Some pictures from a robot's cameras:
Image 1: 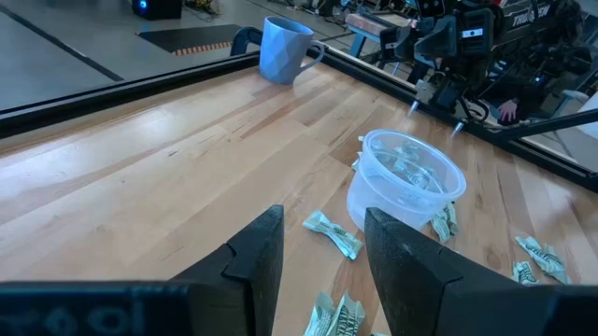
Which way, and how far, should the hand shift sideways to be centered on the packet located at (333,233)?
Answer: 0.022 m right
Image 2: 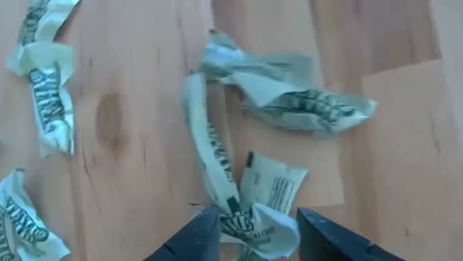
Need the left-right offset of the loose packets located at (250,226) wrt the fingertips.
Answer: 0.003 m left
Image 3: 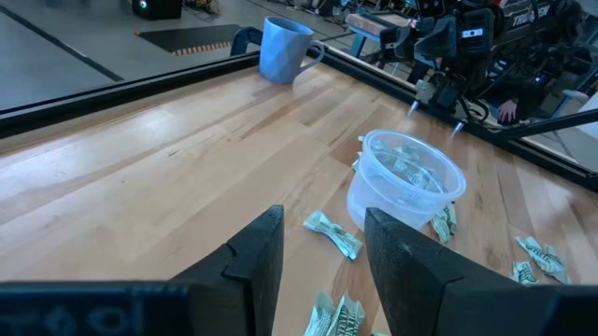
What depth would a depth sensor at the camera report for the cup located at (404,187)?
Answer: 0.285 m
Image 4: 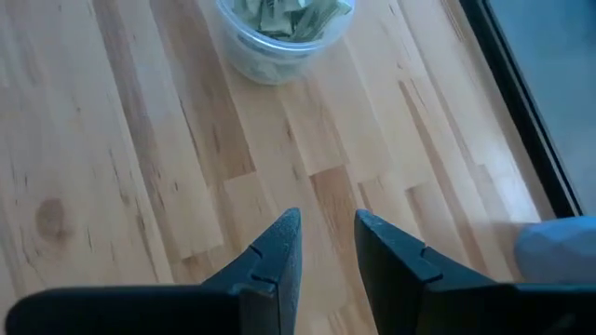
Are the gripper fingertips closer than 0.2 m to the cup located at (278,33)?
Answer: yes
